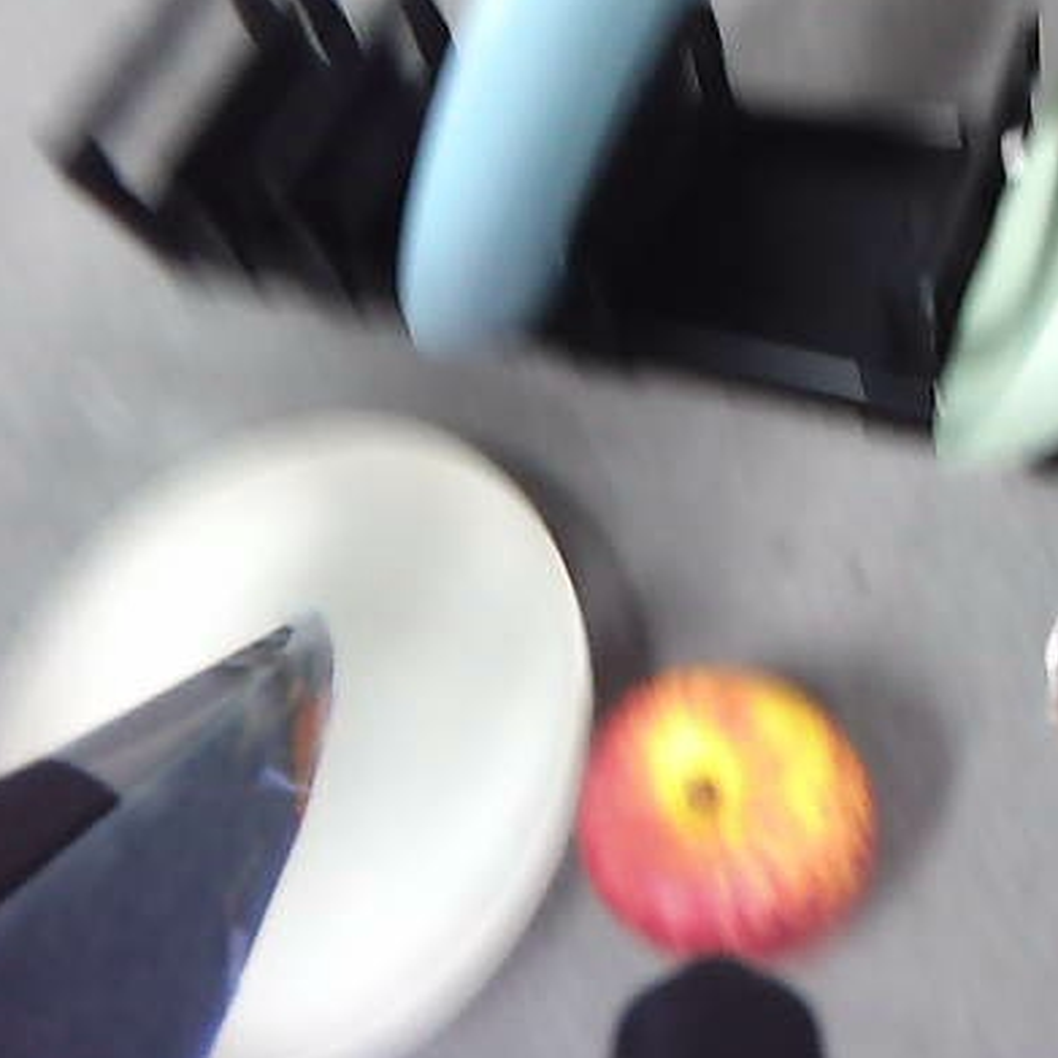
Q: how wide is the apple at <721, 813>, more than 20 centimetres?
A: No.
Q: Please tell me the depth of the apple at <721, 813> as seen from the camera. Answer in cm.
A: Around 28.4 centimetres.
